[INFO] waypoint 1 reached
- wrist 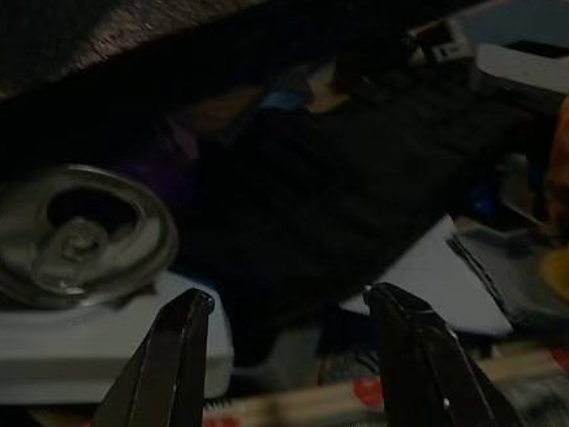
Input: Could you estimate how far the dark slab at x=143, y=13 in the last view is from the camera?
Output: Somewhere near 107 millimetres.
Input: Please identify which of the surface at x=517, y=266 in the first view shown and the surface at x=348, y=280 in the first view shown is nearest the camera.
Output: Looks like the surface at x=348, y=280 in the first view shown.
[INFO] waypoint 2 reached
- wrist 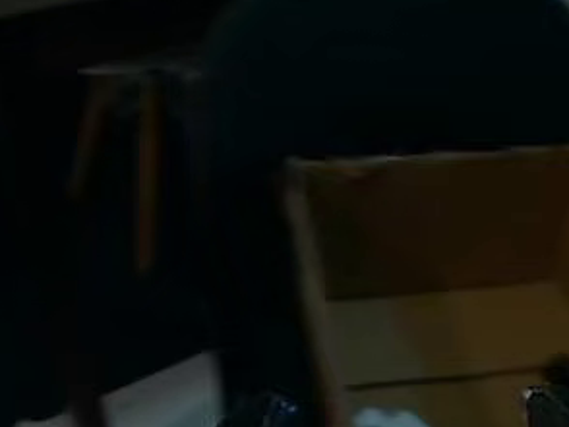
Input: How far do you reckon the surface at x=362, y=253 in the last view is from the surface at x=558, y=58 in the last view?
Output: 273 millimetres or so.
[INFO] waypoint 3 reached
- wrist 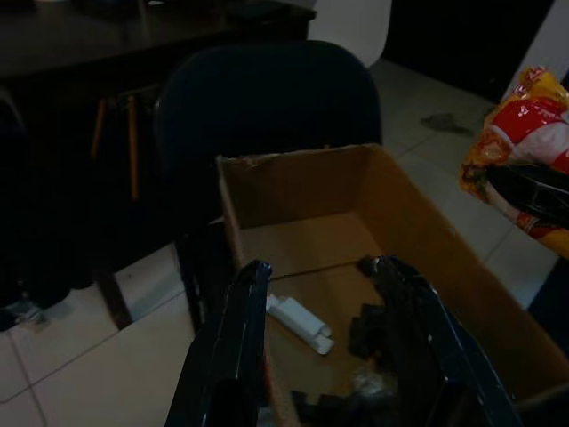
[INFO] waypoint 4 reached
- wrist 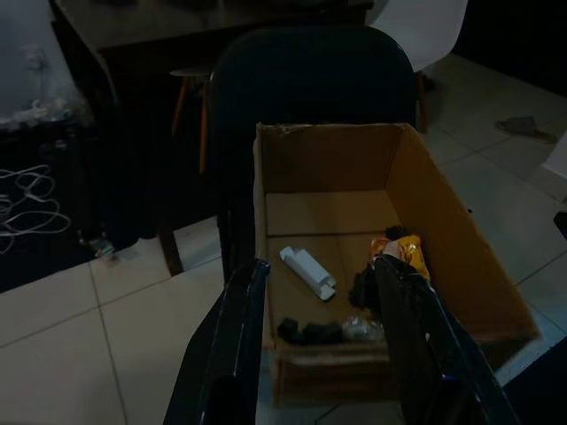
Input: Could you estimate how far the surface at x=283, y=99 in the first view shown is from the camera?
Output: About 257 millimetres.
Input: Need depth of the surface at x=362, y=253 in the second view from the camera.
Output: Close to 793 millimetres.
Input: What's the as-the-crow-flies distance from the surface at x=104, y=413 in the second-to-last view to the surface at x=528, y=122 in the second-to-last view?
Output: About 948 millimetres.
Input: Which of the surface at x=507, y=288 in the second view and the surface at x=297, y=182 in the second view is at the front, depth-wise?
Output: Looks like the surface at x=297, y=182 in the second view.
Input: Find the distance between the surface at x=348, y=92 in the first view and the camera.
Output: I'd estimate 282 millimetres.
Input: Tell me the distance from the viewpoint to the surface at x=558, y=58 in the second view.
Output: The depth is 783 millimetres.
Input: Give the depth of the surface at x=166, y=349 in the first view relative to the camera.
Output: The camera is 83 millimetres from the surface at x=166, y=349 in the first view.
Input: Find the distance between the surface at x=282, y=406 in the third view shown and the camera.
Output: The depth is 319 millimetres.
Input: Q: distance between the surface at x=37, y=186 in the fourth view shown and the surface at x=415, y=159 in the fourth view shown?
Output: I get 1308 millimetres.
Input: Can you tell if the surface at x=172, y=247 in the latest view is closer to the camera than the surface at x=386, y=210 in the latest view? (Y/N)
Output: N
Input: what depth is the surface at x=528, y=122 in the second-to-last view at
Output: Somewhere near 230 millimetres.
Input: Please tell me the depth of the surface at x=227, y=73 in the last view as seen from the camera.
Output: 641 millimetres from the camera.
